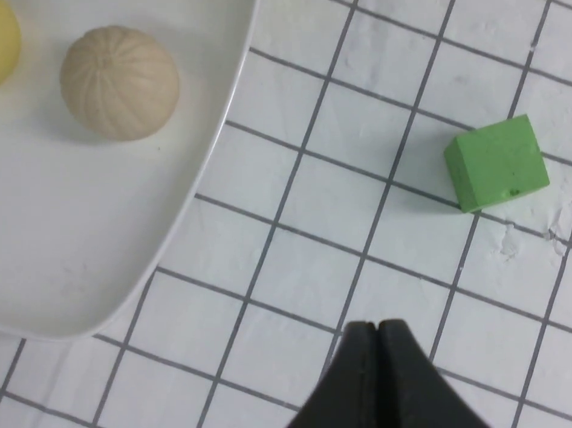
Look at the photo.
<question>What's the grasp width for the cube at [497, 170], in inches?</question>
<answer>Roughly 1.8 inches.</answer>
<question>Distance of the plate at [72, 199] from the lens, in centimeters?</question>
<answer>Roughly 27.3 centimeters.</answer>
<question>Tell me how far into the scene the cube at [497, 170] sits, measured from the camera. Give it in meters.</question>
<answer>Roughly 0.254 meters.</answer>
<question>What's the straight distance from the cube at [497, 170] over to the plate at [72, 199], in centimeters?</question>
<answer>Roughly 20.7 centimeters.</answer>
